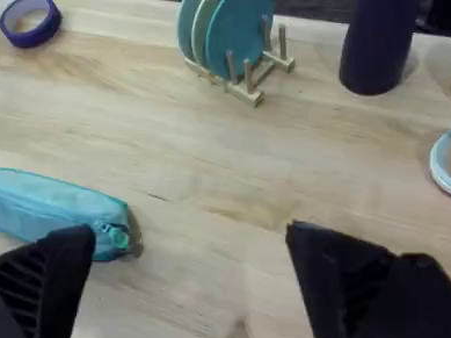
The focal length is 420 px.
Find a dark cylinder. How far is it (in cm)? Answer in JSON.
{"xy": [377, 41], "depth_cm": 45.6}
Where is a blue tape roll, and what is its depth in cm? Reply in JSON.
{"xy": [24, 40], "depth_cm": 67.0}
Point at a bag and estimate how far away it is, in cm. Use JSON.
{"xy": [27, 203], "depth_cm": 45.3}
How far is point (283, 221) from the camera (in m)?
0.48
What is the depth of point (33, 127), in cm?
61.7
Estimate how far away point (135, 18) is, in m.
0.67
